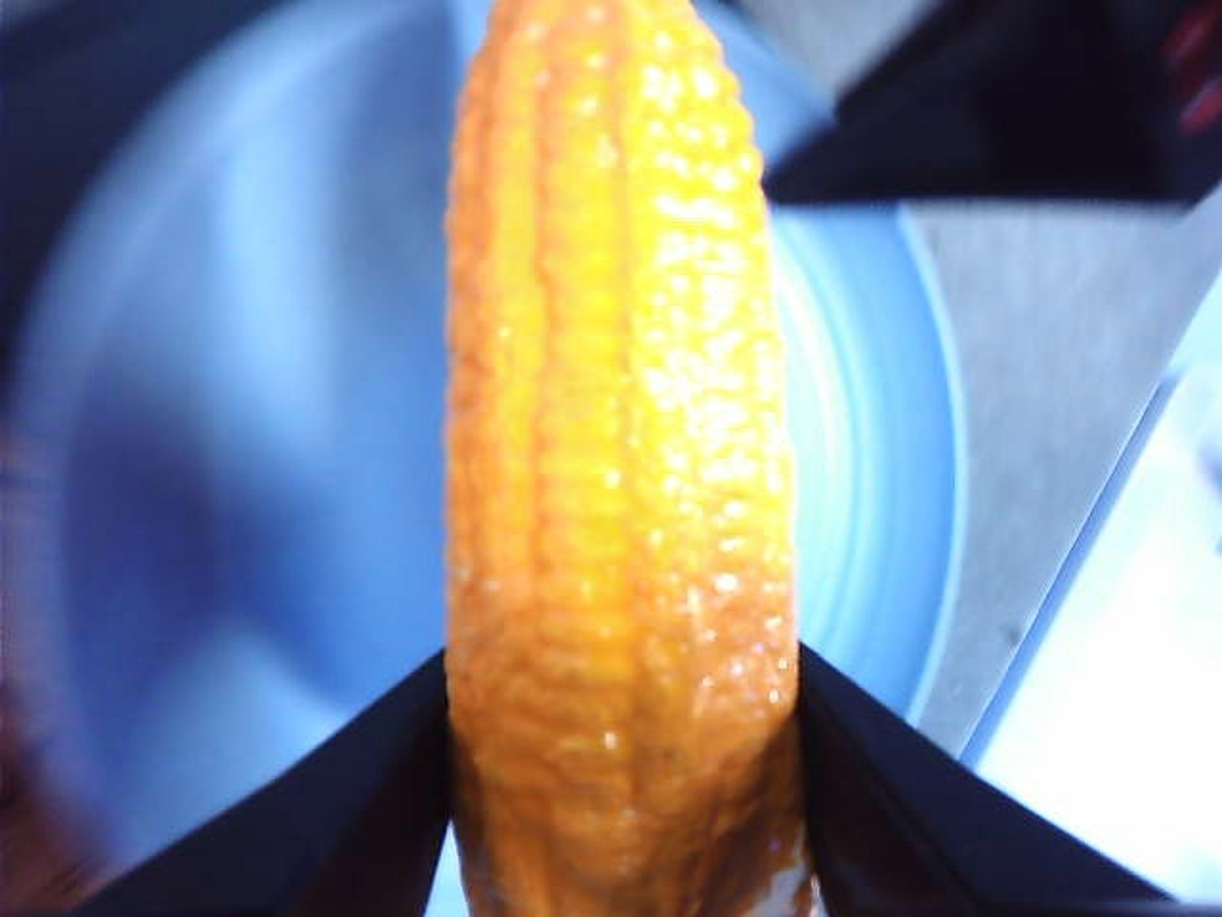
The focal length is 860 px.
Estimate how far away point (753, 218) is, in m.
0.103
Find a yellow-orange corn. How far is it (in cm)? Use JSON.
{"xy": [621, 658], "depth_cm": 8.9}
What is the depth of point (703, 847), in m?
0.089
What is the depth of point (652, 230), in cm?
9.5
